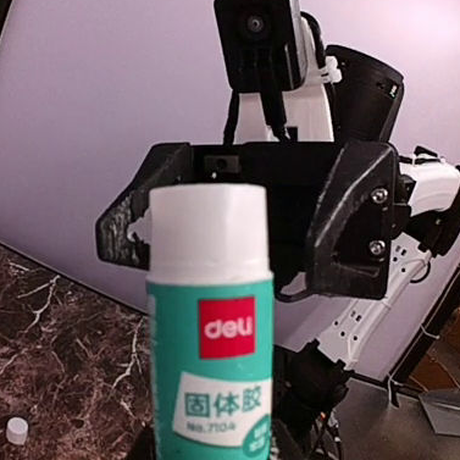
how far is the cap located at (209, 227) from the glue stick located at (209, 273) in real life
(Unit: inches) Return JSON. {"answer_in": 0.3}
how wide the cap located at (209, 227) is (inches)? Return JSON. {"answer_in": 0.8}
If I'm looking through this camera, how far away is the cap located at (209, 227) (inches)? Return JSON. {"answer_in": 2.6}
